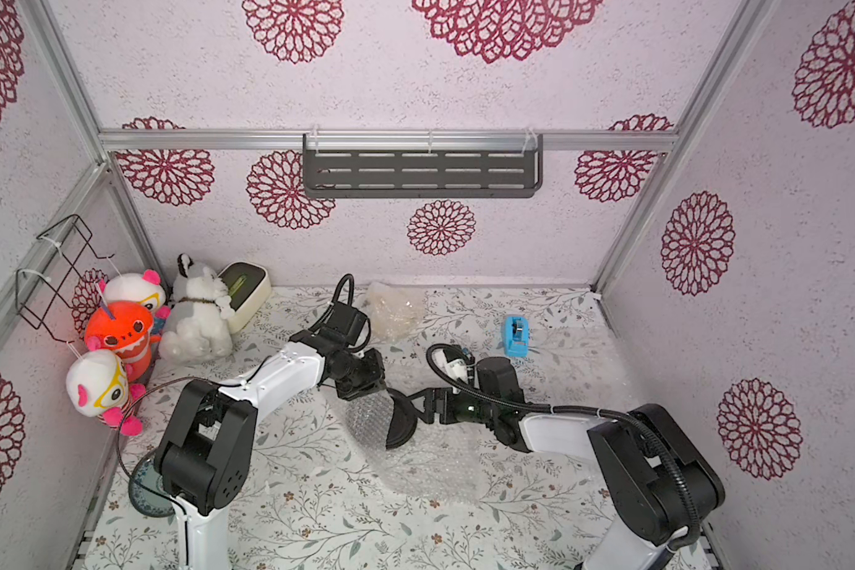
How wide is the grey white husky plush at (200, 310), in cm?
13.2
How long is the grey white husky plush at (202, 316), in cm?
20.8
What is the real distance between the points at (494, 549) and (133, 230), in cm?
103.8
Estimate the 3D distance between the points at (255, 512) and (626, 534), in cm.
61.4
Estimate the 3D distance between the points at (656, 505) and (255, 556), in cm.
64.2
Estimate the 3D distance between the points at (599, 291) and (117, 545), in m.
1.281
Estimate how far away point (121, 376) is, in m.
0.852
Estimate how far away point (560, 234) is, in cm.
116.5
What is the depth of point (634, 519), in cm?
51.1
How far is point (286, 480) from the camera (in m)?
0.909
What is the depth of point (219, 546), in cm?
61.6
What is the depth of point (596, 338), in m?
1.129
